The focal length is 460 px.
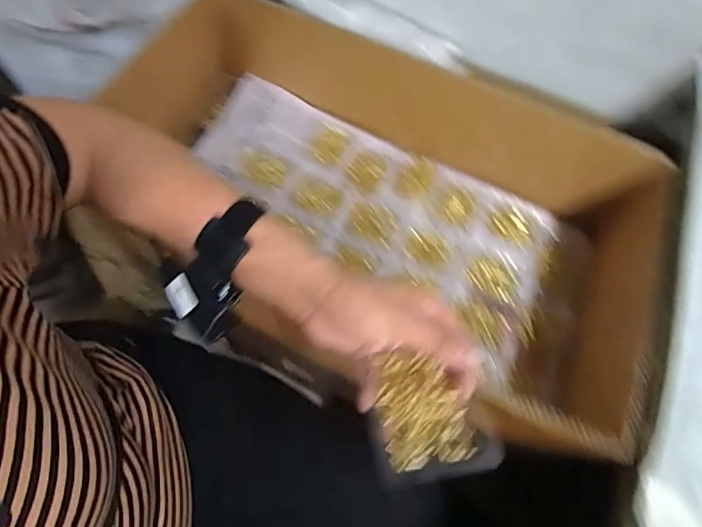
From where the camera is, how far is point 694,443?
1.249ft

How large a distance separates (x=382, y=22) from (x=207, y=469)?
2.089ft

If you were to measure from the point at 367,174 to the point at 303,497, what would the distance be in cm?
41.7

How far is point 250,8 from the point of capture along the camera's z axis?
1.797ft

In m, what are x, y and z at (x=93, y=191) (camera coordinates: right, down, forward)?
(-0.179, -0.050, 0.309)

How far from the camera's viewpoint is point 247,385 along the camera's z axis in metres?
0.66

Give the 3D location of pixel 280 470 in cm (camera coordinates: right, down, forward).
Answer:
(-9.0, 25.8, 60.0)

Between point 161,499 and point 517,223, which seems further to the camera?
point 517,223

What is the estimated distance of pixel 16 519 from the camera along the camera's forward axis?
0.744 feet

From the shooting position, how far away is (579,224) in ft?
2.07

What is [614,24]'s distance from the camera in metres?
0.53

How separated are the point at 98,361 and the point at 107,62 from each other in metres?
0.38

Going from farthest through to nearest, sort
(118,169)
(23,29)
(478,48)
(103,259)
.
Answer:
(103,259) > (478,48) > (23,29) > (118,169)

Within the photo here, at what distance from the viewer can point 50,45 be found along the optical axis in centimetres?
54.6

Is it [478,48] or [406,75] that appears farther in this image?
[478,48]

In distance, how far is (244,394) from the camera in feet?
2.15

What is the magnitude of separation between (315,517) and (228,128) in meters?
0.51

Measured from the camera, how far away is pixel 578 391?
0.56m

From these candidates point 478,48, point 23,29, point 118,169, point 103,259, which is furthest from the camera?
point 103,259

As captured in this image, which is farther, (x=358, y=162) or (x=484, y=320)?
(x=358, y=162)

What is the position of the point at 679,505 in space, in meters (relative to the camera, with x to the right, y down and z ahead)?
(0.235, 0.172, 0.357)

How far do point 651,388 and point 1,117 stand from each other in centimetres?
50.6

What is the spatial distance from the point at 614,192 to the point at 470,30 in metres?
0.28
